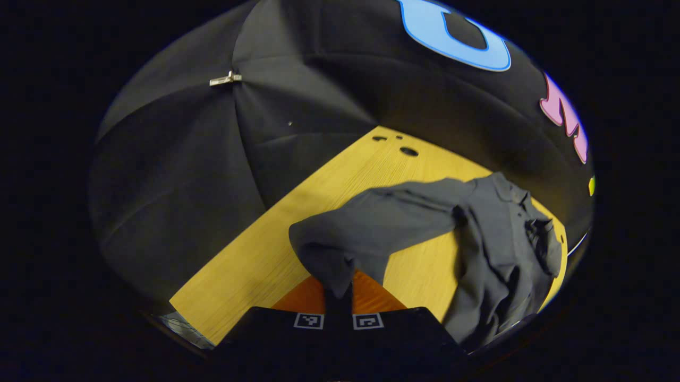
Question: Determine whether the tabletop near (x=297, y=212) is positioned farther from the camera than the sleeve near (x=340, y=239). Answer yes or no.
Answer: Yes

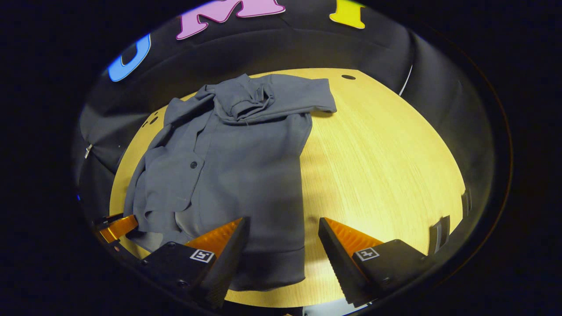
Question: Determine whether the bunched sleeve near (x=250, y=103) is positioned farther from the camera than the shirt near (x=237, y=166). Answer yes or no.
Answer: Yes

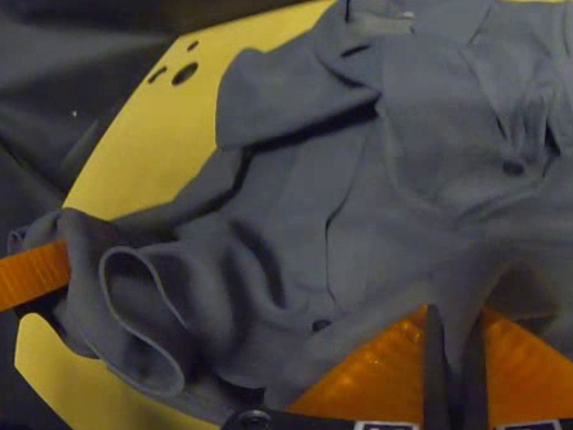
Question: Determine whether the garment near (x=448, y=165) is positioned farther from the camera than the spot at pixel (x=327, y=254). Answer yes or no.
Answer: No

